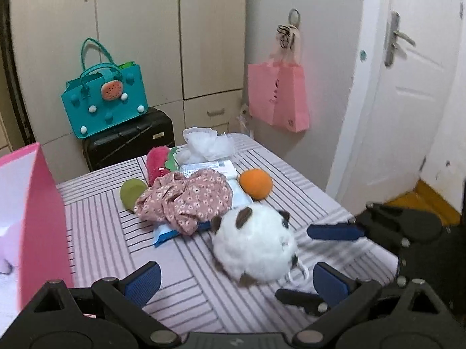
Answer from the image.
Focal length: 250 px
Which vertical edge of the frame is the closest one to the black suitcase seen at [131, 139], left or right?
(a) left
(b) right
a
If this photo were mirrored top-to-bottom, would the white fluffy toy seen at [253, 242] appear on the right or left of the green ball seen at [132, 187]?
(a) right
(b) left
a
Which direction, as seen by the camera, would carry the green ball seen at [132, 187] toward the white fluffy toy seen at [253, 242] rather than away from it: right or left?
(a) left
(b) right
b
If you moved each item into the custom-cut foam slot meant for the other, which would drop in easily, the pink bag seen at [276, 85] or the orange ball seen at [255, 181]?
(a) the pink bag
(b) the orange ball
b
